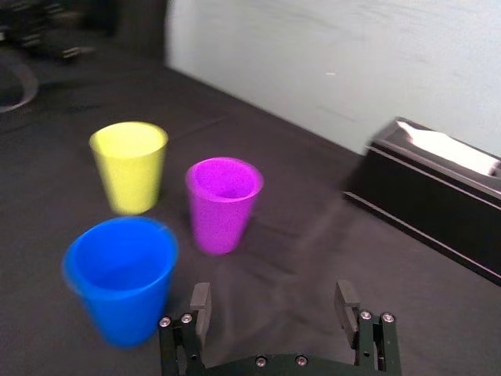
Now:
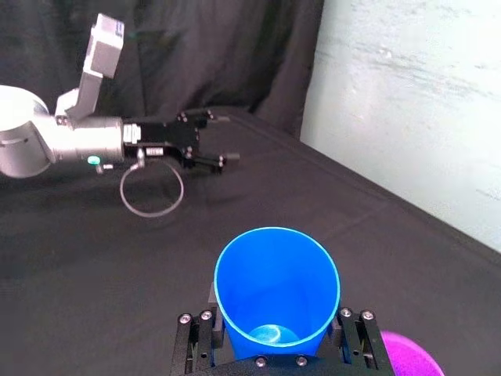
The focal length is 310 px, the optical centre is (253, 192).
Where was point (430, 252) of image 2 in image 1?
[273, 139]
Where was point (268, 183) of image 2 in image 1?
[129, 94]
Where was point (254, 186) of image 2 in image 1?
[115, 95]
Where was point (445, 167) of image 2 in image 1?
[293, 87]
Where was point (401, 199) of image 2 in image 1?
[252, 105]
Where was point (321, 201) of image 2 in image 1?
[182, 107]
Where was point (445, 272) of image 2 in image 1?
[281, 150]
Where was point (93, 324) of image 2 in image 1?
out of view
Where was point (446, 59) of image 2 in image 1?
out of view
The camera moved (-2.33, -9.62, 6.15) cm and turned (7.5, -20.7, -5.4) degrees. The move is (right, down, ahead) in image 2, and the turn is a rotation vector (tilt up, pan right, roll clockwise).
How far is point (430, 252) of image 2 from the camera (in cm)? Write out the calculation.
Match in image 1: (273, 139)
Lens distortion: small
Without the rotation = (273, 139) rotated by (-7.5, 20.7, 5.4) degrees = (396, 185)
Disparity in y = 185 - 252 = -67 px
Pixels from centre = 185 - 192 = -7 px
Depth = (focal length * move down - pixels from centre * move ahead) / disparity = (310 * (-9.62) - (-7) * 6.15) / (-67) = (-2982.2 - (-43.05)) / (-67) = -2939.15 / (-67) = 43.9 cm
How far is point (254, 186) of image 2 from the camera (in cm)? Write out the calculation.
Match in image 1: (115, 95)
Lens distortion: small
Without the rotation = (115, 95) rotated by (-7.5, 20.7, 5.4) degrees = (244, 138)
Disparity in y = 138 - 186 = -48 px
Pixels from centre = 138 - 192 = -54 px
Depth = (focal length * move down - pixels from centre * move ahead) / disparity = (310 * (-9.62) - (-54) * 6.15) / (-48) = (-2982.2 - (-332.1)) / (-48) = -2650.1 / (-48) = 55.2 cm
